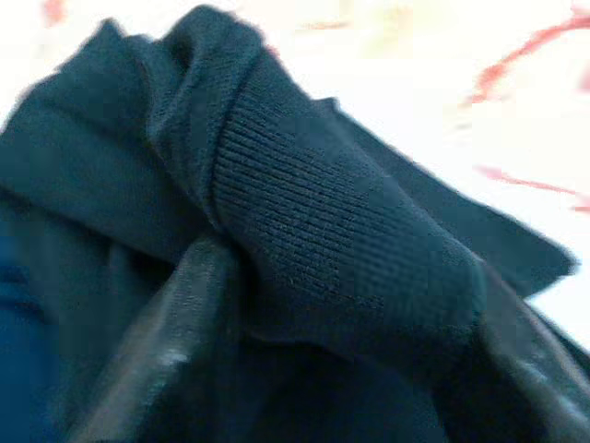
camera depth of the dark garment at (323,259) (centimetres) = 6.5
pixel (300,339) z distance from camera (centimetres) = 7.9
nearest pick (pixel (392,317), pixel (407,31)) = pixel (392,317)
the dark garment at (323,259) / pixel (407,31) distance (centimetres) = 19.7
est. distance pixel (194,46) to pixel (300,339) (centimetres) = 6.4
range to pixel (430,383) (centimetres) = 6.7
shallower of pixel (344,47) and pixel (174,289) = pixel (174,289)
